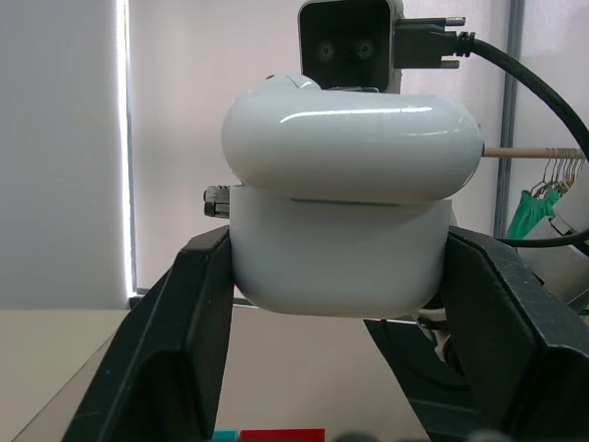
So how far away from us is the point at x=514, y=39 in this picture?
about 0.870 meters
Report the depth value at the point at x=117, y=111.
about 0.910 meters
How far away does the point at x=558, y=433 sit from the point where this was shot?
about 0.063 meters
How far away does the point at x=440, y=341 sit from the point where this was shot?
about 0.341 meters
